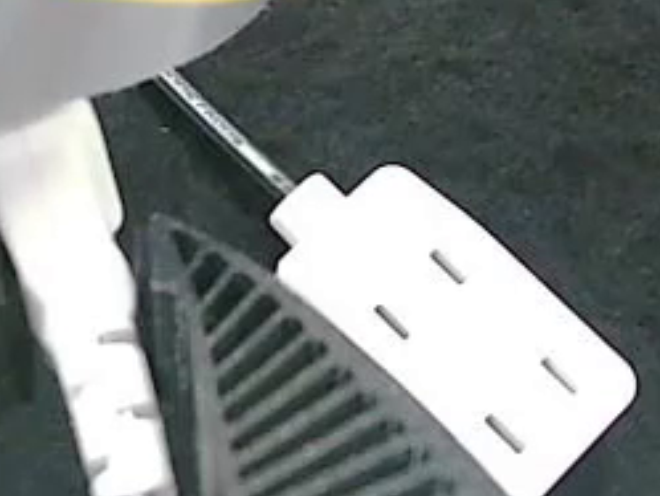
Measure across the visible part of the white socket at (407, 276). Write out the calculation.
Actual size ≈ 5.6 cm
Edge pixels: (305, 178), (587, 447)
Size in the image = √((587 − 305)² + (447 − 178)²) = 390 px
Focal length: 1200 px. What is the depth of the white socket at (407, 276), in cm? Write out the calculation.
Depth = focal length × actual size / size in the image = 1200 × 5.6 / 390 = 17.2 cm
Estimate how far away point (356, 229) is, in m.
0.180
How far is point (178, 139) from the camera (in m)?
0.205
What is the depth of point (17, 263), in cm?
12.5
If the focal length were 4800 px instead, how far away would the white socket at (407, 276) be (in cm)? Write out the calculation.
Depth = focal length × actual size / size in the image = 4800 × 5.6 / 390 = 68.9 cm
